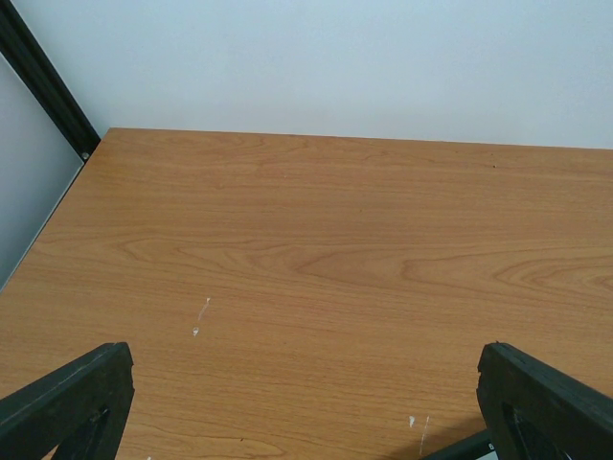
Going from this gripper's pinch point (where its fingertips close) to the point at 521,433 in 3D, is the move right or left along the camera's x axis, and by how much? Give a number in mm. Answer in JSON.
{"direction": "right", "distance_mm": 47}

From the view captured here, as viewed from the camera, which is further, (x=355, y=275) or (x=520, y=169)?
(x=520, y=169)

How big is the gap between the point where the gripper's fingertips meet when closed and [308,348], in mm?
252

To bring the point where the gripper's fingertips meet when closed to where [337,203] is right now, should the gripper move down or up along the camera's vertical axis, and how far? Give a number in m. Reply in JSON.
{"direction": "up", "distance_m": 0.067}

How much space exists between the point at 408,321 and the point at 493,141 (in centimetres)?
28.1

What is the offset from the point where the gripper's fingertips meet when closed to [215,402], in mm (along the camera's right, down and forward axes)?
(-75, 109, 220)

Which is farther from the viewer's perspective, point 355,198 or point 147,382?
point 355,198

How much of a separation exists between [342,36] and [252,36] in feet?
0.32

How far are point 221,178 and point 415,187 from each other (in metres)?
0.24

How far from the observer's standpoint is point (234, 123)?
51.1 centimetres

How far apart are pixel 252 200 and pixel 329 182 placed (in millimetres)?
96

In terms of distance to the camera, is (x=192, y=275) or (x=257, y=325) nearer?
(x=257, y=325)

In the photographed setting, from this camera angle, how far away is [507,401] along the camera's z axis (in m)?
0.08

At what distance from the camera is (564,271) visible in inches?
14.48

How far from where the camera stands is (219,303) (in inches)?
14.51

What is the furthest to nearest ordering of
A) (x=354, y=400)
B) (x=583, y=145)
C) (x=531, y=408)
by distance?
(x=583, y=145)
(x=354, y=400)
(x=531, y=408)

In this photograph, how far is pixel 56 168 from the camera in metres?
0.52

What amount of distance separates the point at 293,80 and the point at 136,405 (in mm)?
377

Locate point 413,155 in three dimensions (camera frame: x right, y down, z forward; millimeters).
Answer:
(140, -97, 475)

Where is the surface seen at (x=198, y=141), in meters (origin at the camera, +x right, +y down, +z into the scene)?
(-0.143, -0.125, 0.516)

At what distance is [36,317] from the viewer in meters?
0.37

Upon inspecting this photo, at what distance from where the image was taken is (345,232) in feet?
1.34

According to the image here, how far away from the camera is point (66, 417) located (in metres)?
0.07

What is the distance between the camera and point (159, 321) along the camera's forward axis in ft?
1.18

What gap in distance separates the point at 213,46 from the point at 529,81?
356mm

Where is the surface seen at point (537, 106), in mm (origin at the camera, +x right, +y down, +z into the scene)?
(273, -146, 431)

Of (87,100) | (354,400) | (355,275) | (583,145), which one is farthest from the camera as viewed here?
(87,100)
